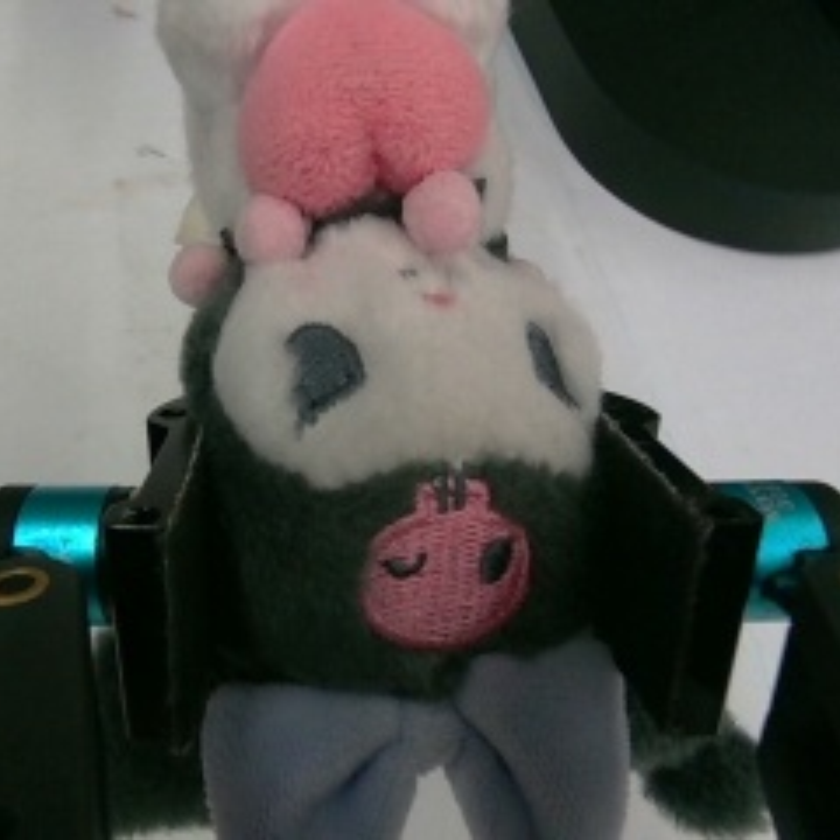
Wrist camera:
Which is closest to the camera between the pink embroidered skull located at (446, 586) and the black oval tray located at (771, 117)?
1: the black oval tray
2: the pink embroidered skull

2

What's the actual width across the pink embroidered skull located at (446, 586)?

1.4 cm

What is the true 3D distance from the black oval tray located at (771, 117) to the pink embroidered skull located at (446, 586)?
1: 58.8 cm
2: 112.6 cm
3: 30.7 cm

3

